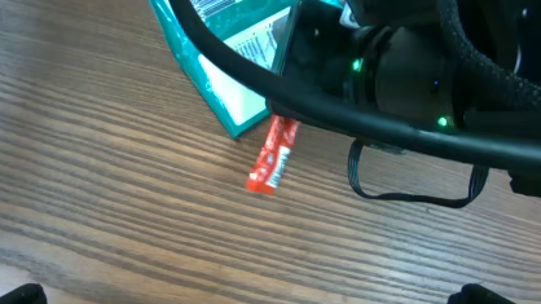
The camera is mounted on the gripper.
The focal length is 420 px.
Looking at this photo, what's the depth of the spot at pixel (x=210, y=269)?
Roughly 31.5 cm.
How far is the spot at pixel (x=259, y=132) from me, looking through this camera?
The spot at pixel (x=259, y=132) sits about 33.4 cm away.
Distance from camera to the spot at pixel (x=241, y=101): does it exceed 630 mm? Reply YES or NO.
NO
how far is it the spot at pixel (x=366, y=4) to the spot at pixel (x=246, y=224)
Looks like 21.7 cm.
